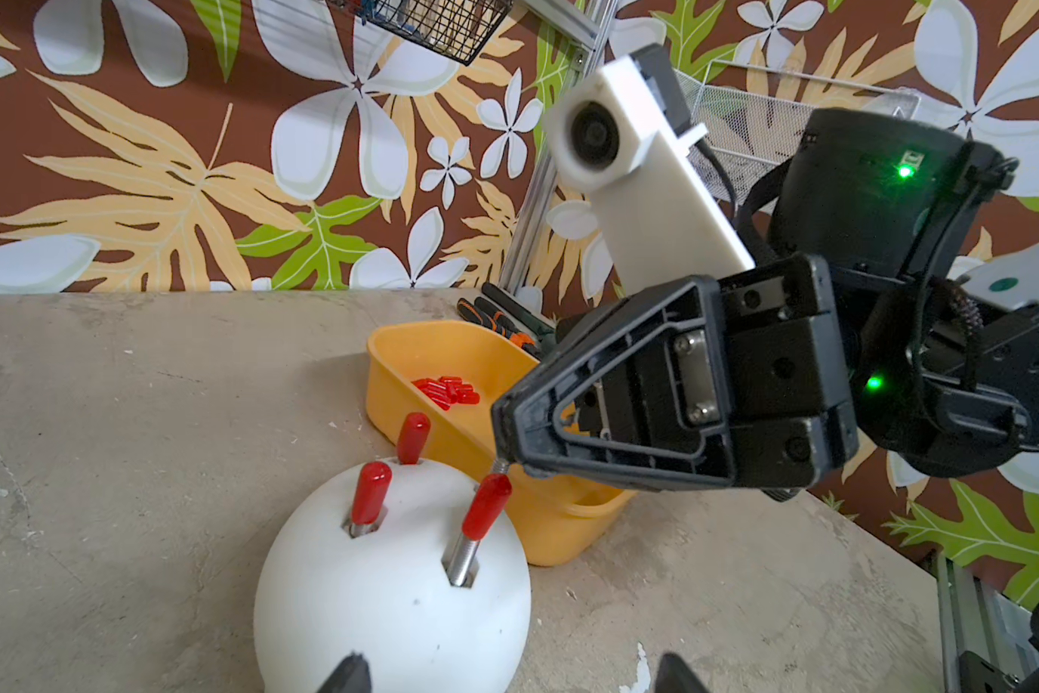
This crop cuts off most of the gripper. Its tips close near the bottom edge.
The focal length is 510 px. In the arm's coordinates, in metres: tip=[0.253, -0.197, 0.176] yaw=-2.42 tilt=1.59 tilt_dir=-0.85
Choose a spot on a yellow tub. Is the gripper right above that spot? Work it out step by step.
Yellow tub: at (560, 509)
Spot straight below the gripper: below the image
Offset right in the image ≈ 0.063 m
Offset up in the image ≈ 0.197 m
Image right, in the arm's axes = (cos(yaw), sin(yaw)) = (cos(-2.42), sin(-2.42)) = (-0.751, -0.661)
Image up, in the arm's axes = (-sin(yaw), cos(yaw)) = (0.661, -0.751)
Move = offset right × image right + offset up × image up = 0.063 × (-0.751, -0.661) + 0.197 × (0.661, -0.751) = (0.083, -0.190) m
New position = tip + move = (0.253, -0.197) + (0.083, -0.190) = (0.336, -0.387) m
Length of the move = √(0.083² + (-0.190)²) = 0.207 m
Lined up (within 0.02 m)? 0.207 ≥ 0.02, so no
